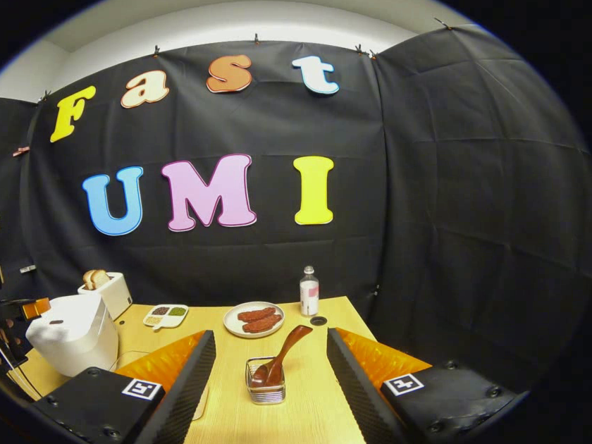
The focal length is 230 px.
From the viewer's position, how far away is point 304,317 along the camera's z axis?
27.20 inches

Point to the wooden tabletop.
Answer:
[239, 424]

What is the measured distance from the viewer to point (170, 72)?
0.680 metres

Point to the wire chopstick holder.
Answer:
[267, 390]

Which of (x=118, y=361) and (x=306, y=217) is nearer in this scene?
(x=118, y=361)

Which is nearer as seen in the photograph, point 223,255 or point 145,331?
point 145,331

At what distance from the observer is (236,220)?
84.7cm

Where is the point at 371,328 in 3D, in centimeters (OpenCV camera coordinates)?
(41.0, 61.1, 99.9)

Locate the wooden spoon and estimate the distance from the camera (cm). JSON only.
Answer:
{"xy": [294, 339], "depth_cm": 36.7}

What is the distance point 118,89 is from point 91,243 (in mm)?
851

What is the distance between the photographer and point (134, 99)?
0.669m

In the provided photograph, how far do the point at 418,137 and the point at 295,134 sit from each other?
20.56 inches

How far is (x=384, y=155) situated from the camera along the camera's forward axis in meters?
0.942

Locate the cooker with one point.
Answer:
[70, 334]

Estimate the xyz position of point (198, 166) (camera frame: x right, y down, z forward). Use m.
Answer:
(-0.369, -0.247, 0.788)

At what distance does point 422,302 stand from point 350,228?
47.8cm

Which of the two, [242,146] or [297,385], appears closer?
[297,385]

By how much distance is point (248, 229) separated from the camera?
2.825 feet

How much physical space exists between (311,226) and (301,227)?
0.041 m

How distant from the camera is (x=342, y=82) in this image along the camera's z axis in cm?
86.9

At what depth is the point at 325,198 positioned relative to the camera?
908 mm
